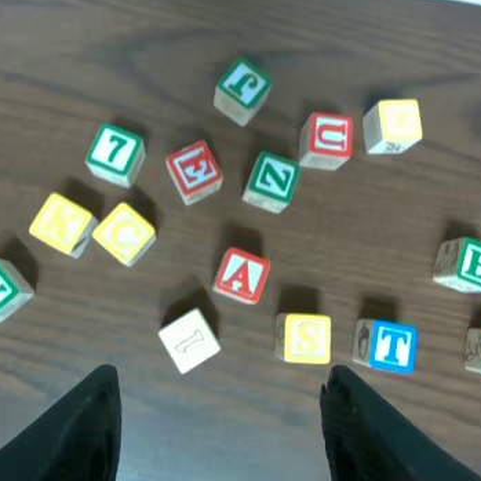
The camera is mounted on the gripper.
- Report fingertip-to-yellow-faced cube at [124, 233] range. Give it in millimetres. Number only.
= 205
